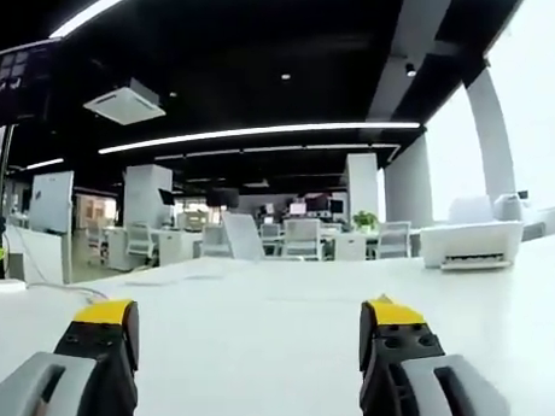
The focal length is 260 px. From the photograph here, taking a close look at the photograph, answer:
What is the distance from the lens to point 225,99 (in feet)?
11.404

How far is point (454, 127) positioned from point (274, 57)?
9.555ft

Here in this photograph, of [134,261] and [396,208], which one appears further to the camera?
[396,208]

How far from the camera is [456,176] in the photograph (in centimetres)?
324.0

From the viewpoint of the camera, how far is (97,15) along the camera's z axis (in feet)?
4.045

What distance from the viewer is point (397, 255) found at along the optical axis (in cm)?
304.8

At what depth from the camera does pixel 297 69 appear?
111.65 inches

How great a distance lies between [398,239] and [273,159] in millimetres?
3550

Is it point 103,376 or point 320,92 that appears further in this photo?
point 320,92

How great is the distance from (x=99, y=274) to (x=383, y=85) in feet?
16.736

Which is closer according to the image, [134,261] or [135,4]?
[135,4]

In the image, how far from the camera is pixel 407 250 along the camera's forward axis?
119.26 inches

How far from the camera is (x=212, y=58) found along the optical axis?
98.85 inches

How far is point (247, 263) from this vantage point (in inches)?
45.85

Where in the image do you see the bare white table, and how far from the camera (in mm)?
[250, 378], 245 mm

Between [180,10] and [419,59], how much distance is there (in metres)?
2.745

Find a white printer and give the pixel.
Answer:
[471,241]

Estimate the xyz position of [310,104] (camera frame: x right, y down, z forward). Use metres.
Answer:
(0.547, -1.607, 3.727)

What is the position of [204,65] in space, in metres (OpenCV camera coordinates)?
(-0.851, -1.721, 2.636)
